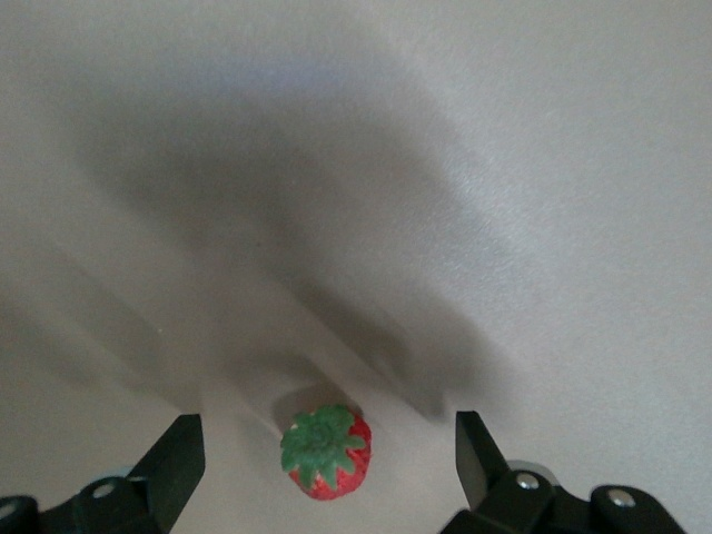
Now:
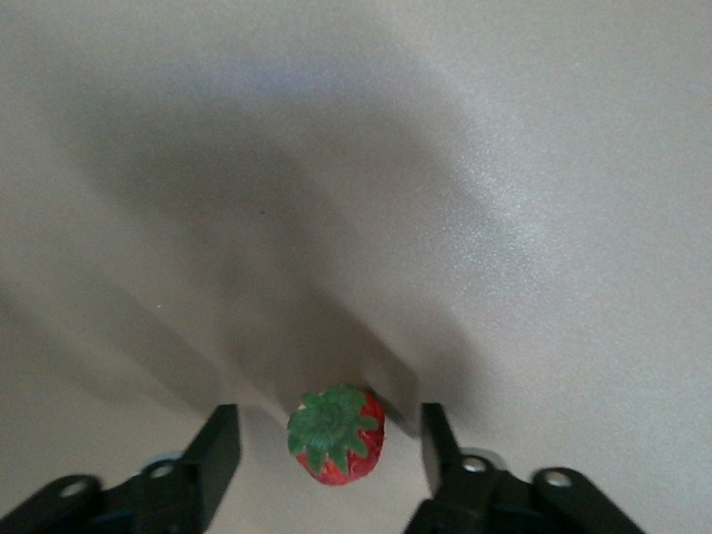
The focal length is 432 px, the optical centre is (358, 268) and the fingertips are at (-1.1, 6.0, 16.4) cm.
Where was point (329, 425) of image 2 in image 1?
[320, 444]
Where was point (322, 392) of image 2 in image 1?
[313, 412]
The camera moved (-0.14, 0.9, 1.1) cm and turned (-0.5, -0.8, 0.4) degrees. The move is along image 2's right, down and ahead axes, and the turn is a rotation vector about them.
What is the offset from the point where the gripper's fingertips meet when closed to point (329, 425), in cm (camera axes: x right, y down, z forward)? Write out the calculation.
Same point in image 1: (320, 444)
Lens distortion: small
Without the rotation = (320, 444) rotated by (0.5, 0.8, -0.4) degrees = (327, 440)
Parallax in y = 440 - 425 = 15 px
Pixels from centre = 440 - 268 = 172 px
Depth = (focal length × move down - pixels from centre × move ahead) / parallax = (432 × 0.9 - 172 × 1.1) / 15 = (388.8 - 189.2) / 15 = 199.6 / 15 = 13.3 cm
Right of the camera = (x - centre x) × depth / focal length = (329 - 358) × 13.3 / 432 = -0.9 cm
Down from the camera = (y - centre y) × depth / focal length = (425 - 268) × 13.3 / 432 = 4.8 cm
From the fingertips = (right, down, depth) - fingertips = (-0.9, 4.8, 13.3) - (-1.1, 6.0, 16.4) = (0.2, -1.2, -3.1) cm
Between the fingers? maybe
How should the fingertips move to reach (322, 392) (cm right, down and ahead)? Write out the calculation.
Same point in image 1: (313, 412)
Lens distortion: small
Without the rotation = (313, 412) rotated by (0.5, 0.8, -0.4) degrees = (320, 408)
Parallax in y = 408 - 392 = 16 px
Pixels from centre = 408 - 268 = 140 px
Depth = (focal length × move down - pixels from centre × move ahead) / parallax = (432 × 0.9 - 140 × 1.1) / 16 = (388.8 - 154) / 16 = 234.8 / 16 = 14.7 cm
Right of the camera = (x - centre x) × depth / focal length = (322 - 358) × 14.7 / 432 = -1.2 cm
Down from the camera = (y - centre y) × depth / focal length = (392 - 268) × 14.7 / 432 = 4.2 cm
From the fingertips = (right, down, depth) - fingertips = (-1.2, 4.2, 14.7) - (-1.1, 6.0, 16.4) = (-0.1, -1.8, -1.7) cm
Between the fingers? no
